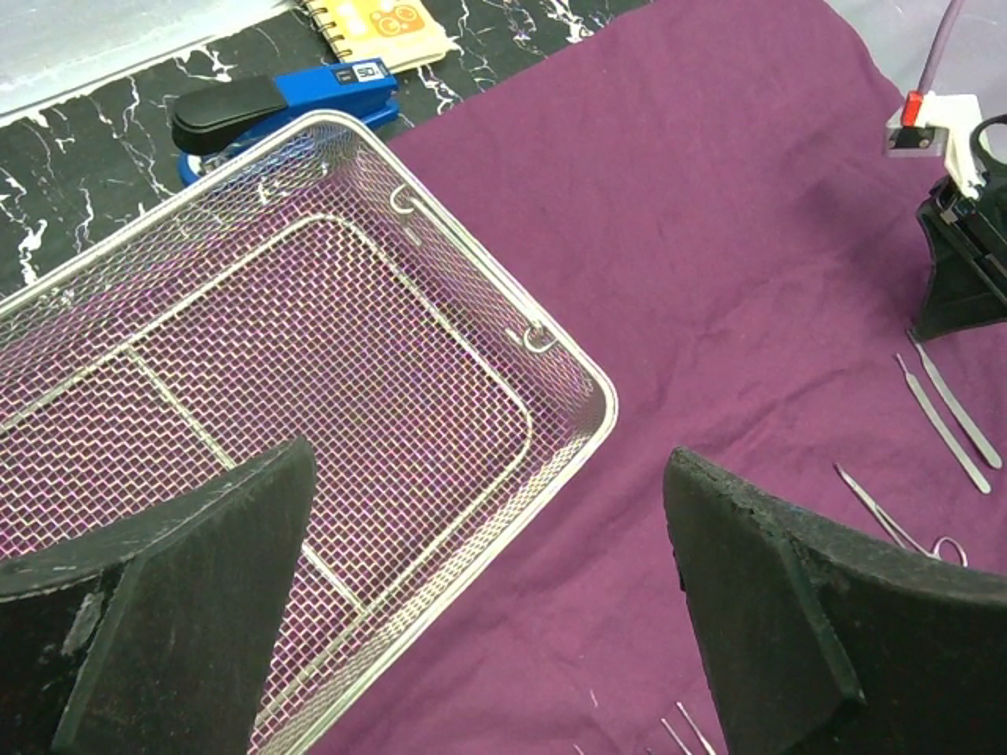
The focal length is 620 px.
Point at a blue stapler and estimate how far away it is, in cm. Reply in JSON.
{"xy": [222, 118], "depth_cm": 34.9}
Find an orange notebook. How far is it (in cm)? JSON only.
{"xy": [397, 32], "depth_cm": 44.6}
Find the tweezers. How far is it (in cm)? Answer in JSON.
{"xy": [949, 439], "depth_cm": 47.4}
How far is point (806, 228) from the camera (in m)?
0.50
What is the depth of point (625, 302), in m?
0.44
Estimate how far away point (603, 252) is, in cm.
44.7
